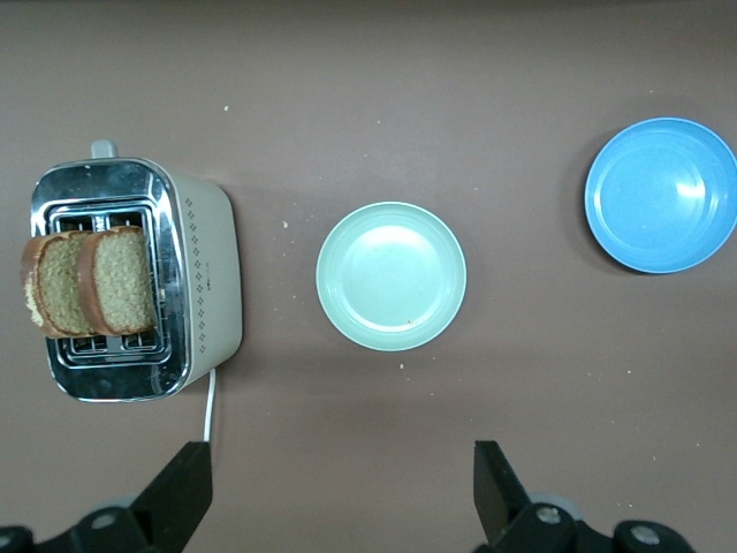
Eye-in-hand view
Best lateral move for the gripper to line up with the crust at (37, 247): left.
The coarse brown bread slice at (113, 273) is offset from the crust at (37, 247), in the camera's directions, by 6.1 cm to the right, 2.4 cm down and 1.6 cm forward.
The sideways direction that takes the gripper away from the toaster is right.
